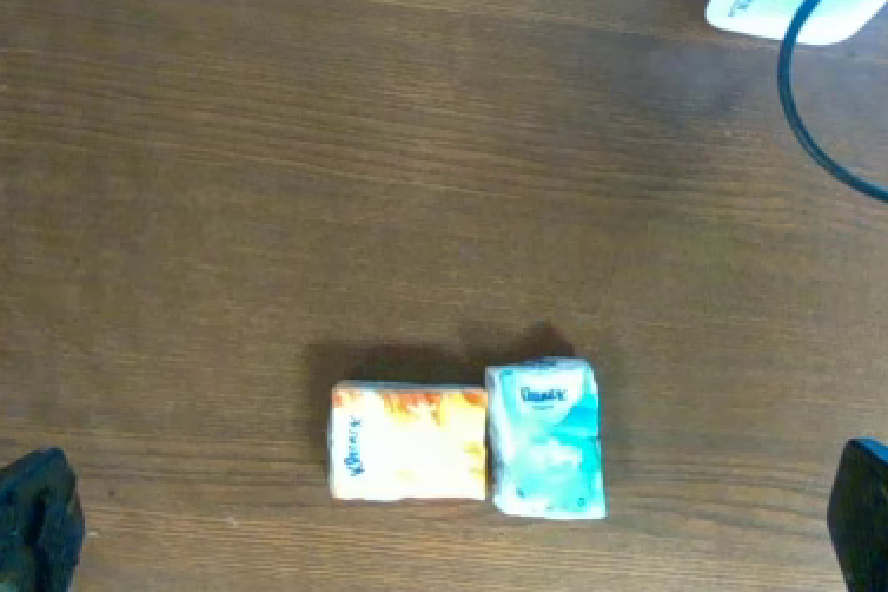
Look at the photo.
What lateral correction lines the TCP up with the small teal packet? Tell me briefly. Around 4.0 centimetres to the right.
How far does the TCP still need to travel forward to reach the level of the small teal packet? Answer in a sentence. That'd be 22.4 centimetres.
